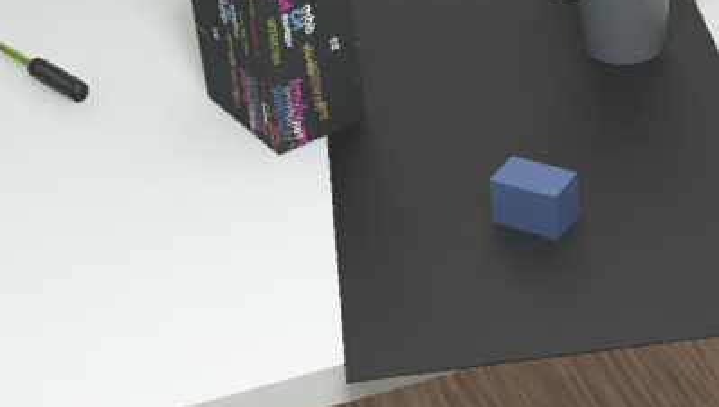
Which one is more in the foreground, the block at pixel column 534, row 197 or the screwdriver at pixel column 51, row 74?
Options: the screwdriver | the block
the block
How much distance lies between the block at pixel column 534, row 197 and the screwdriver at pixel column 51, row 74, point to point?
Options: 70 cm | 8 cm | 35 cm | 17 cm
35 cm
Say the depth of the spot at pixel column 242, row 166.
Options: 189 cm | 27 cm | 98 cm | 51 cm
98 cm
